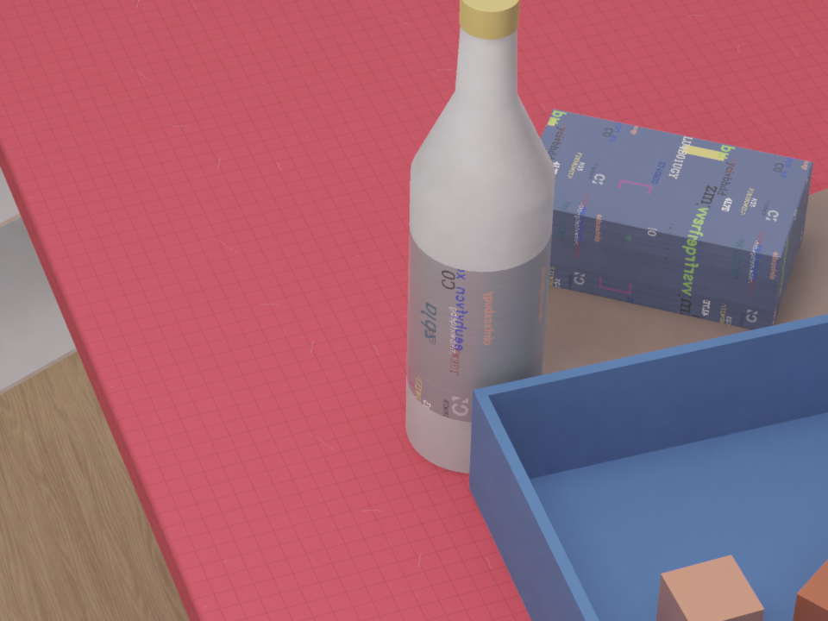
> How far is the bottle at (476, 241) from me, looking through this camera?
Relative to the camera, the bottle at (476, 241) sits at a depth of 1.50 m.
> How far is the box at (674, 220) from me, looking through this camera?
Relative to the camera, the box at (674, 220) sits at a depth of 1.69 m.
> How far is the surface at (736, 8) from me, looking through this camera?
Relative to the camera, the surface at (736, 8) sits at a depth of 1.95 m.
